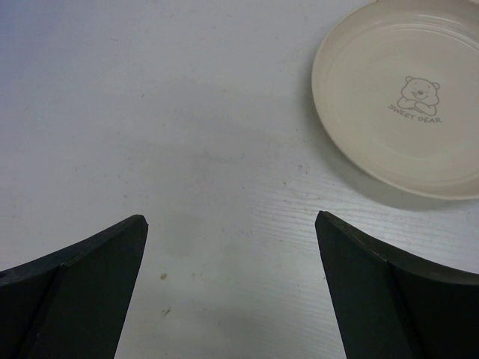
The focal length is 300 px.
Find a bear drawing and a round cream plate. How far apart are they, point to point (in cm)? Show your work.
Bear drawing: pixel (420, 97), depth ≈ 26.6 cm
Round cream plate: pixel (397, 67), depth ≈ 27.6 cm
Difference in the image plane ≈ 3.5 cm
Depth difference = 27.6 - 26.6 = 1.0 cm
Distance = √(difference in the image plane² + depth difference²) = √(3.5² + 1.0²) = 3.6 cm
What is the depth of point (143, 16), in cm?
32.1
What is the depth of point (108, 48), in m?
0.31
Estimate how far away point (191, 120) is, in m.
0.28
